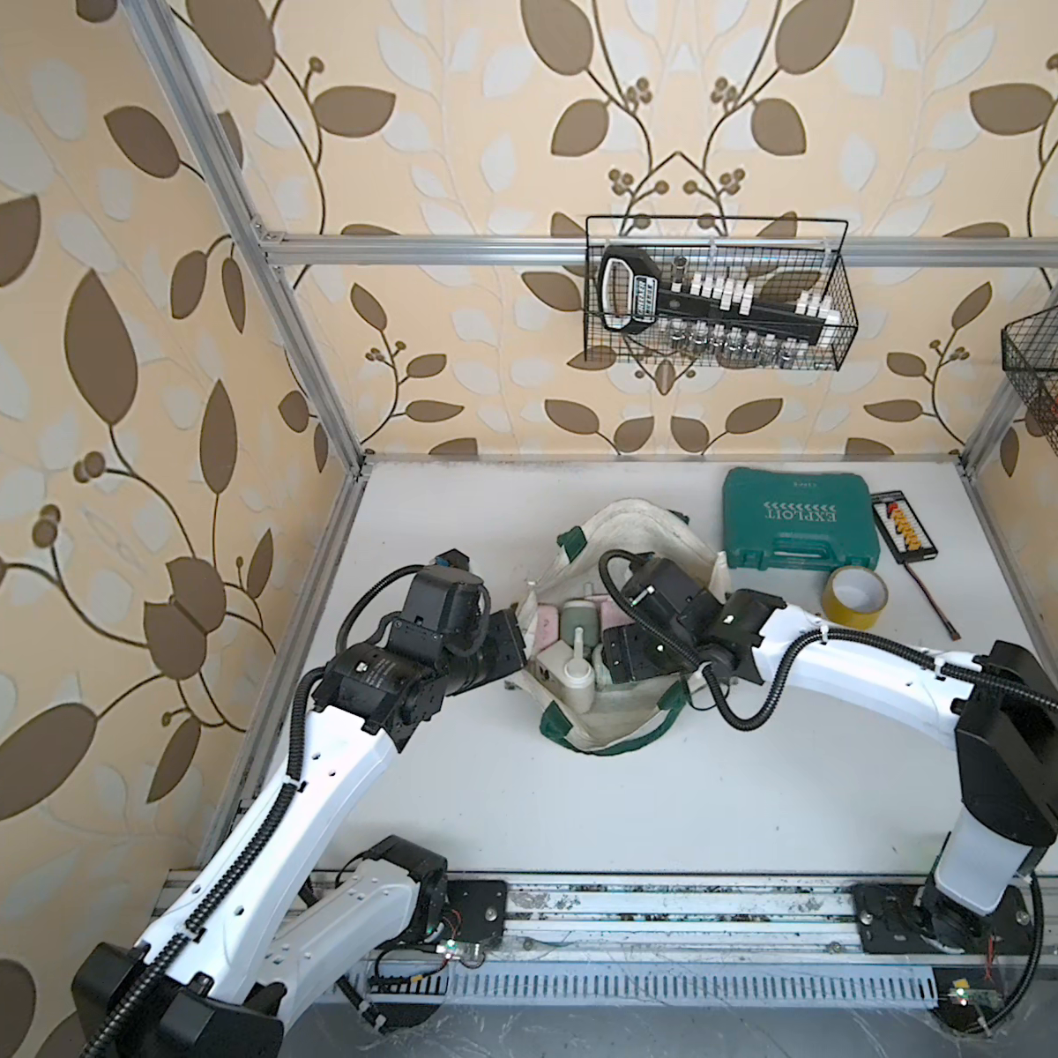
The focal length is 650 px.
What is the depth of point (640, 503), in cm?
84.7
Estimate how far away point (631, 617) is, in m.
0.64
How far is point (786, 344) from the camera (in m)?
0.87
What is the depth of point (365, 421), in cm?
120.1
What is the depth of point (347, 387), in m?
1.14
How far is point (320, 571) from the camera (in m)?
1.12
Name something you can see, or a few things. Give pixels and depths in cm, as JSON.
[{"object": "black socket wrench set", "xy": [702, 316], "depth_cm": 86.6}, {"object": "green plastic tool case", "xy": [775, 520], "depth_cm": 106.7}]
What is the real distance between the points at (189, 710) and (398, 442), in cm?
58.3
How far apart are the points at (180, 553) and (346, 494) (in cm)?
44.3
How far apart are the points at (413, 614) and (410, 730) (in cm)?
9.7
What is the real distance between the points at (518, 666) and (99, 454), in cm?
49.3
